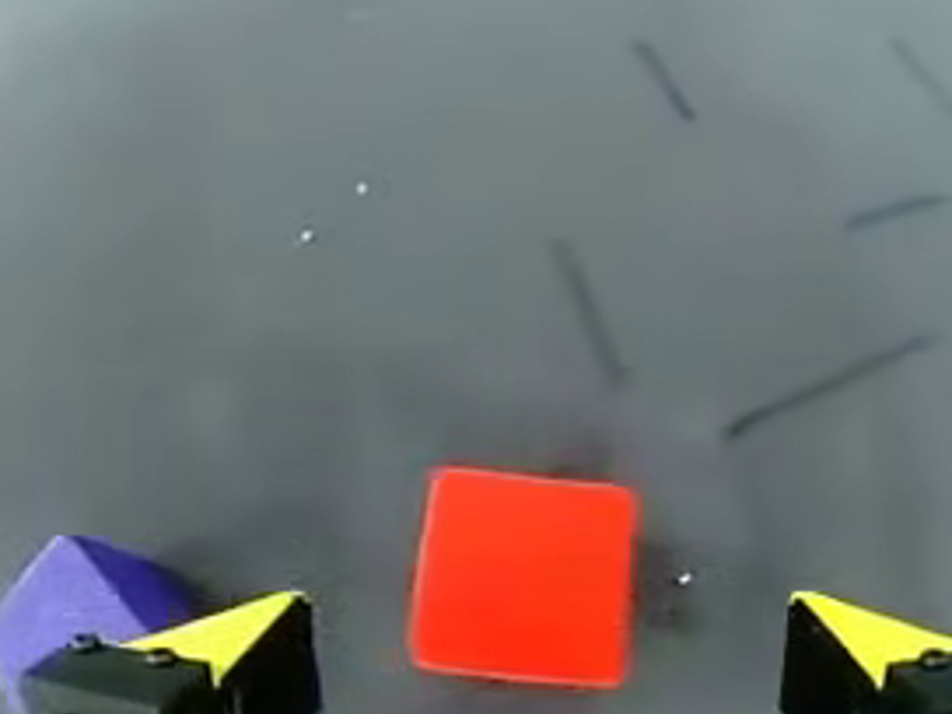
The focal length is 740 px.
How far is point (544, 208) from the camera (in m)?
0.17
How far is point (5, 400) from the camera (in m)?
0.14
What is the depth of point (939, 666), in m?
0.07
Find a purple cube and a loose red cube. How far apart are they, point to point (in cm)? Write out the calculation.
Purple cube: at (71, 603), depth ≈ 9.2 cm
Loose red cube: at (523, 572), depth ≈ 10.2 cm
Gap in the image plane ≈ 7.3 cm
Depth gap = 10.2 - 9.2 = 1.0 cm
Distance = √(gap in the image plane² + depth gap²) = √(7.3² + 1.0²) = 7.4 cm
